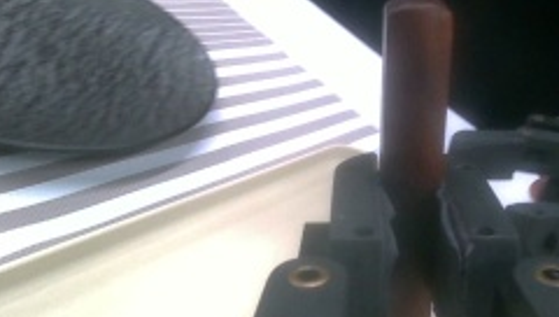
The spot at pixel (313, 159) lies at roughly 34.6 cm from the camera.
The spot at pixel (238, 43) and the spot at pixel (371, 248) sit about 41.1 cm from each other.
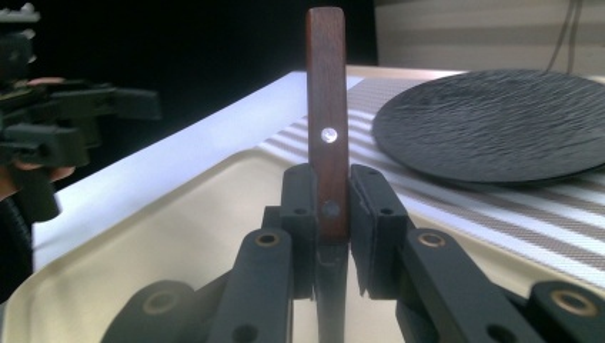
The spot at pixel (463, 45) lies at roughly 132.6 cm from the camera.
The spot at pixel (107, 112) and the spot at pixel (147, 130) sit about 54.8 cm from each other.
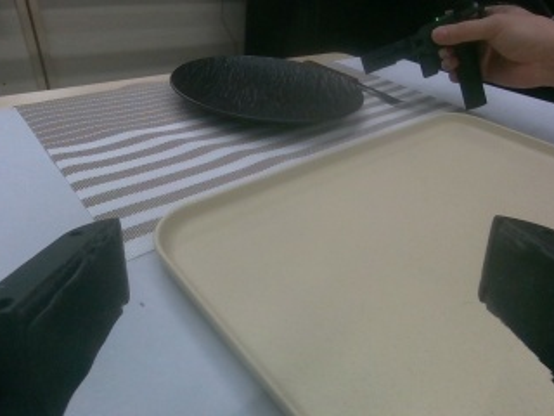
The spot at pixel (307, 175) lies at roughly 29.4 cm from the camera.
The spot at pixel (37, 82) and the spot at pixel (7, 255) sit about 136.4 cm from each other.
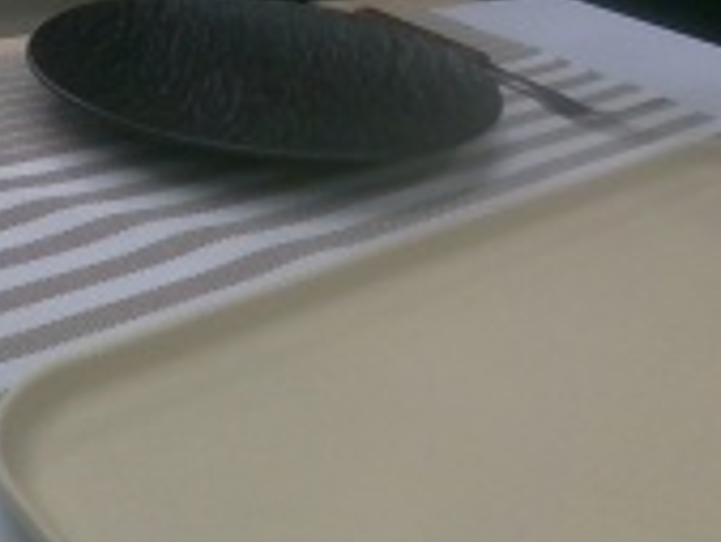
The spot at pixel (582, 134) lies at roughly 46.7 cm from the camera.
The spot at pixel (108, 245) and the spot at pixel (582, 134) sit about 25.6 cm from each other.
